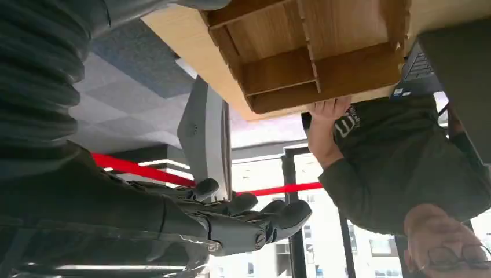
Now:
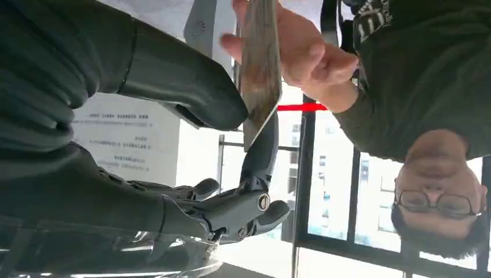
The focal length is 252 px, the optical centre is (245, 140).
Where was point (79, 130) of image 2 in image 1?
hidden
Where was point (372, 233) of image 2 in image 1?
out of view
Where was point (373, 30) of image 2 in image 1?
[348, 129]
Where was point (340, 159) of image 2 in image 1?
[328, 230]
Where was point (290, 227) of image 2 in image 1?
out of view
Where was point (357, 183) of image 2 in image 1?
[351, 253]
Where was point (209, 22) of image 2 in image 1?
[201, 123]
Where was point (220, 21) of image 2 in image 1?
[210, 121]
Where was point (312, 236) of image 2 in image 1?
out of view
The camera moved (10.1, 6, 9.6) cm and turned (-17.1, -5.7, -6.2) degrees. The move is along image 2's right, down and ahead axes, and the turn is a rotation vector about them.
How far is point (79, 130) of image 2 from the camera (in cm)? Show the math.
In image 1: hidden, so can't triangulate
Depth by eye: about 344.4 cm
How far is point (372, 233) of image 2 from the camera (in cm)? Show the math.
In image 1: out of view, so can't triangulate
Depth by eye: about 289.9 cm
